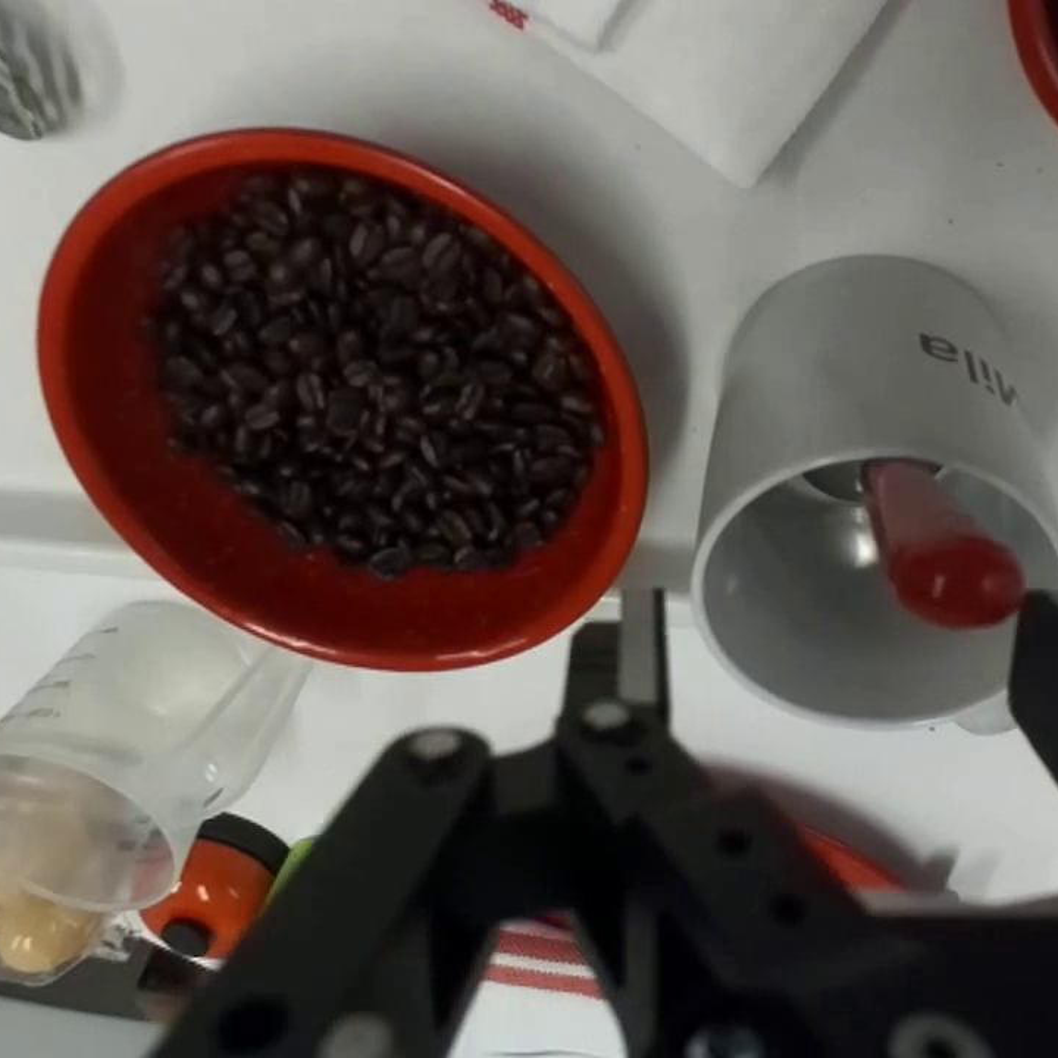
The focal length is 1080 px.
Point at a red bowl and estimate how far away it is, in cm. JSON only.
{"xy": [428, 622], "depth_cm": 33.3}
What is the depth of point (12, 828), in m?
0.37
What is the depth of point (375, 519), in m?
0.33
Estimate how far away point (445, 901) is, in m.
0.10
